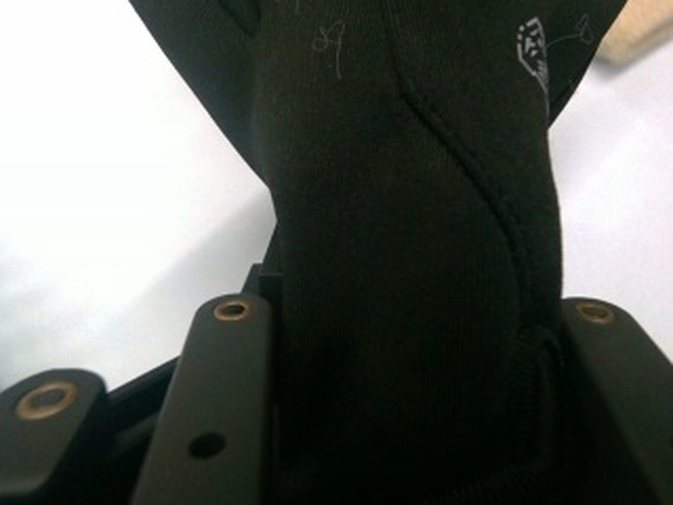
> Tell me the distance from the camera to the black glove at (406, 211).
6.9 cm
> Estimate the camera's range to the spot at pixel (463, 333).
6.8 cm
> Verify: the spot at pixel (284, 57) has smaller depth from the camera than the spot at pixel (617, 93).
yes
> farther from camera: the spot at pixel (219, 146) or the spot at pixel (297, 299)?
the spot at pixel (219, 146)
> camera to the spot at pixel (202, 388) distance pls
6.2 cm
